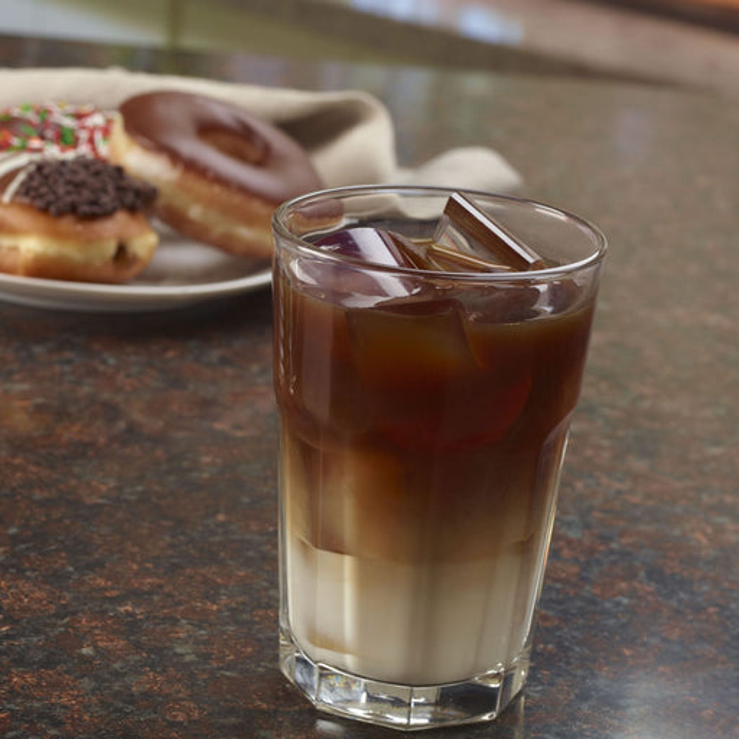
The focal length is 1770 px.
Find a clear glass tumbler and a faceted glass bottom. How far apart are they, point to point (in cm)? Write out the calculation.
Clear glass tumbler: pixel (420, 452), depth ≈ 42.6 cm
Faceted glass bottom: pixel (401, 697), depth ≈ 44.7 cm
Offset in the image plane ≈ 6.3 cm
Depth offset = 44.7 - 42.6 = 2.1 cm
Distance = √(offset in the image plane² + depth offset²) = √(6.3² + 2.1²) = 6.6 cm
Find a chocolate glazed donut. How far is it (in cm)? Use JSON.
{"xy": [211, 166], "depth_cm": 72.4}
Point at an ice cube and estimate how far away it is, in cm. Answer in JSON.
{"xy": [363, 267], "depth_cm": 41.4}
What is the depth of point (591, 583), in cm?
52.3
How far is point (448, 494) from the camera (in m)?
0.431
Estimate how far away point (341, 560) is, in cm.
44.6
